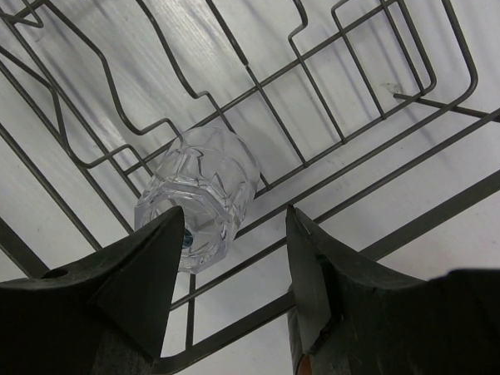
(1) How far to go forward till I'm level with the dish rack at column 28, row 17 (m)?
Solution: 0.127 metres
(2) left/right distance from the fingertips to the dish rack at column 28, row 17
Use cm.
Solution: left: 13.5 centimetres
